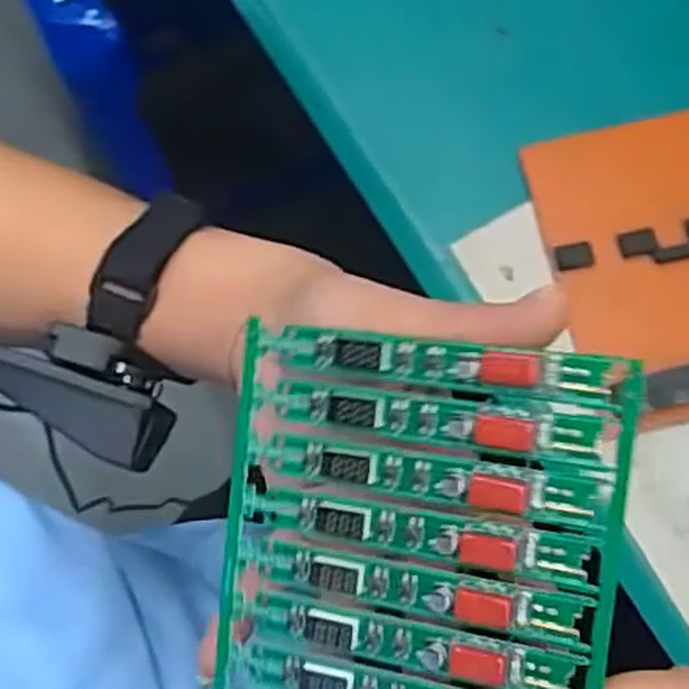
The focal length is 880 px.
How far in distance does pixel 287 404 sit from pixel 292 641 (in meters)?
0.074

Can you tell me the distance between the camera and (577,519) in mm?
238

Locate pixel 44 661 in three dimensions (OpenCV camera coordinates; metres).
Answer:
(-0.102, 0.109, 0.307)

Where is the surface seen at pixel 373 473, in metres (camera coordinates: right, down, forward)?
(0.009, 0.039, 0.262)

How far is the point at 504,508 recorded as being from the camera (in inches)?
9.60

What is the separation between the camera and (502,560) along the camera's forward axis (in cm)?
24.4

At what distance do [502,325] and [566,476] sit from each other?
0.155 ft

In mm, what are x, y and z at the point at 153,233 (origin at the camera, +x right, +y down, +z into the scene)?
(-73, -42, 355)

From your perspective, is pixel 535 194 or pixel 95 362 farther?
pixel 535 194

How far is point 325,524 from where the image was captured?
265mm

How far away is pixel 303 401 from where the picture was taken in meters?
0.273

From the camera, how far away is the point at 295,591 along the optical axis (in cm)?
27.3

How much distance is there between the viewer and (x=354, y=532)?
26.2 centimetres

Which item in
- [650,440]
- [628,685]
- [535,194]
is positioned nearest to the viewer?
[628,685]

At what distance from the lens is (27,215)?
36.6 cm

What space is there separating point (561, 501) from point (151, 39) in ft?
2.387

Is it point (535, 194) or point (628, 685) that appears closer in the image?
point (628, 685)

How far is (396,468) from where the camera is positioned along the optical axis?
26.0 cm

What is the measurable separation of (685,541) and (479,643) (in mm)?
118

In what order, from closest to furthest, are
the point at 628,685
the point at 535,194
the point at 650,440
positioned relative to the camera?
the point at 628,685
the point at 650,440
the point at 535,194

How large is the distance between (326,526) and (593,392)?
0.291 ft

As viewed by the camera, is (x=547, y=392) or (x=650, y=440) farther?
(x=650, y=440)

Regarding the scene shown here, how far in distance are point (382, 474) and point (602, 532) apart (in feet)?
0.217
